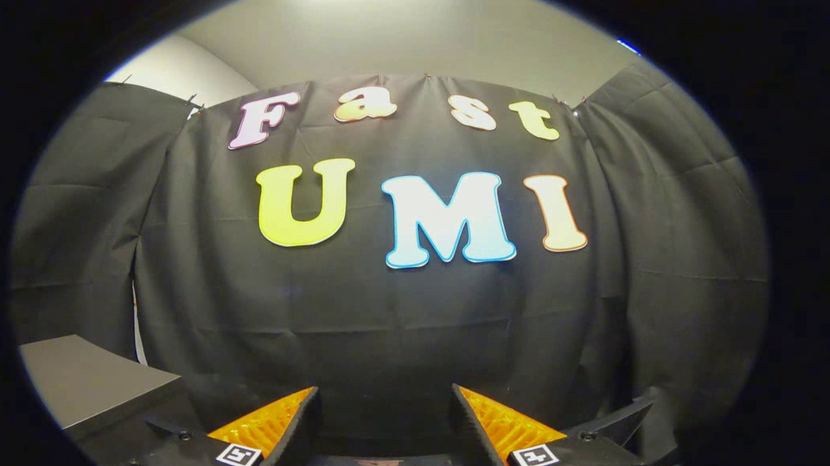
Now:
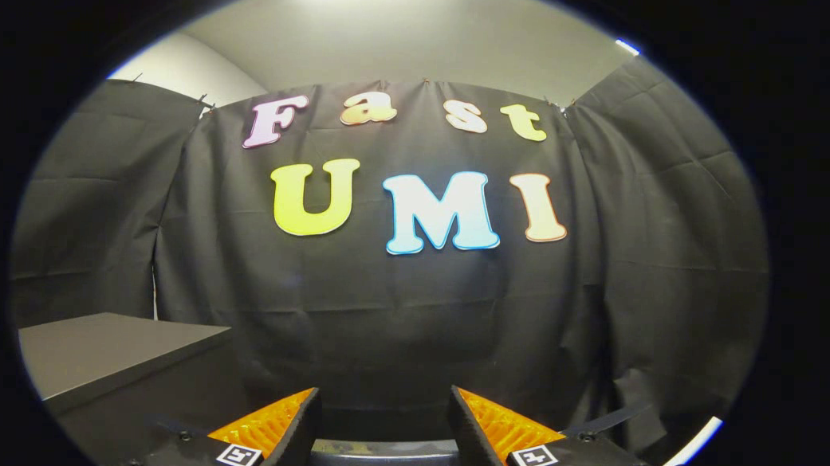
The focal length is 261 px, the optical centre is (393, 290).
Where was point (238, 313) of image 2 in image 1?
[221, 332]
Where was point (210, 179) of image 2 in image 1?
[193, 184]
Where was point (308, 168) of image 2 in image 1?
[297, 170]
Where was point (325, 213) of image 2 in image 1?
[316, 221]
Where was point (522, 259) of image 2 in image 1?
[540, 271]
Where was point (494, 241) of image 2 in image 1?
[510, 252]
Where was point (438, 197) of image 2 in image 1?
[445, 201]
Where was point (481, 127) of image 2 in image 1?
[490, 124]
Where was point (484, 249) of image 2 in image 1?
[498, 261]
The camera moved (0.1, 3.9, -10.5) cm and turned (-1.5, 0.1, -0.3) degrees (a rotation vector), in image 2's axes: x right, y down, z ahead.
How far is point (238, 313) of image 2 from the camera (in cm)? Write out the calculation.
Same point in image 1: (221, 332)
Lens distortion: too large to triangulate
Depth ≈ 77.3 cm
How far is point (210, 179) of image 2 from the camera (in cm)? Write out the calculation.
Same point in image 1: (193, 184)
Lens distortion: too large to triangulate
Depth ≈ 72.8 cm
